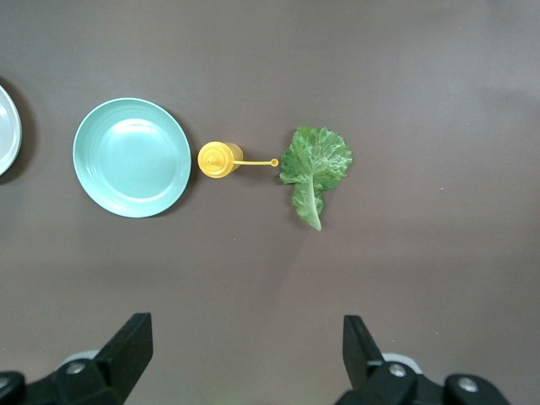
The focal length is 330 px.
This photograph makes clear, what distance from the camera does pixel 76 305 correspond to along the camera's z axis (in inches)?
24.35

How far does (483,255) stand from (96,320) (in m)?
0.741

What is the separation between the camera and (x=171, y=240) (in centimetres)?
59.5

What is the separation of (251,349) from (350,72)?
1.766 ft

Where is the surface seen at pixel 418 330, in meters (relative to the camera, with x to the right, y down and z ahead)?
(0.283, 0.244, 0.625)

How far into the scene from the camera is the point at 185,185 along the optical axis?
1.808 ft

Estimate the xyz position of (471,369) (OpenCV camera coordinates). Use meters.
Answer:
(0.394, 0.327, 0.640)

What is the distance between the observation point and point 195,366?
0.641 m

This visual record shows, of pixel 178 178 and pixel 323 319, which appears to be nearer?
pixel 178 178

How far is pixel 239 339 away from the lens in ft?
2.065

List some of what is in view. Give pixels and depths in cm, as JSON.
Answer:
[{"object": "lettuce leaf", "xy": [315, 164], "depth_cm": 54.9}, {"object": "yellow squeeze bottle", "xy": [219, 159], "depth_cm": 41.8}]

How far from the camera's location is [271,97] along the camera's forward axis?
550mm

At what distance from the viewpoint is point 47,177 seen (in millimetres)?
575

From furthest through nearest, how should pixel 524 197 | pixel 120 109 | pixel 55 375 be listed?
pixel 524 197
pixel 120 109
pixel 55 375

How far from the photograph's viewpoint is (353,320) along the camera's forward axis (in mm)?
139

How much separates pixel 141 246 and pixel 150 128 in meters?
0.214

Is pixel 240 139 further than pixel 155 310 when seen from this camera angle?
No

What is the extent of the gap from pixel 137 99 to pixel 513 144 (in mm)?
642
